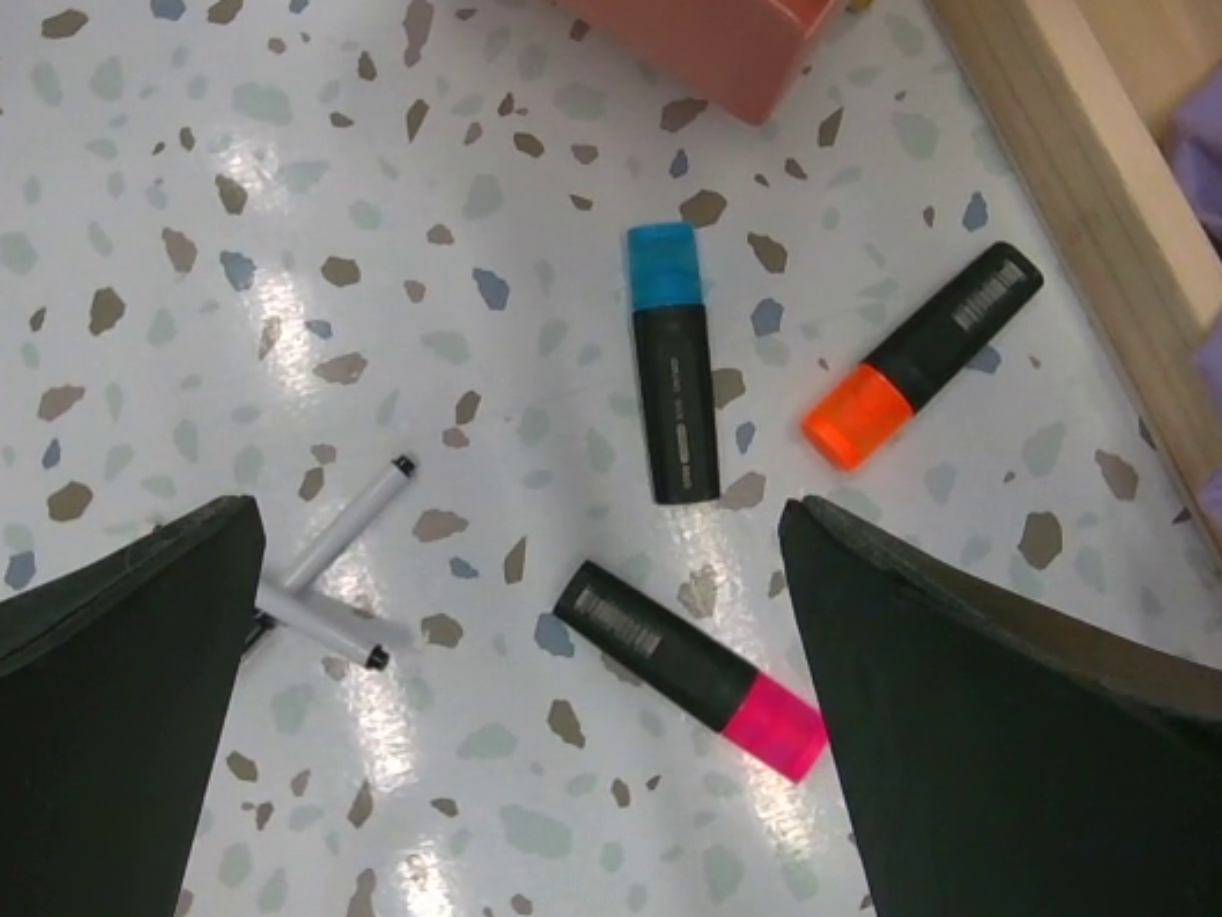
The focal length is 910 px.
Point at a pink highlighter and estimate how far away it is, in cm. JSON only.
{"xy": [683, 663], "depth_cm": 32.2}
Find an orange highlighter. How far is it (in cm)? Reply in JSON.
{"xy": [966, 313], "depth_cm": 33.3}
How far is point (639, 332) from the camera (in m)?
0.342
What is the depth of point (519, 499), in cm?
34.8
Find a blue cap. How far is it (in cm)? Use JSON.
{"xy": [663, 251], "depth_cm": 34.1}
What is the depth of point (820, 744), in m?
0.315
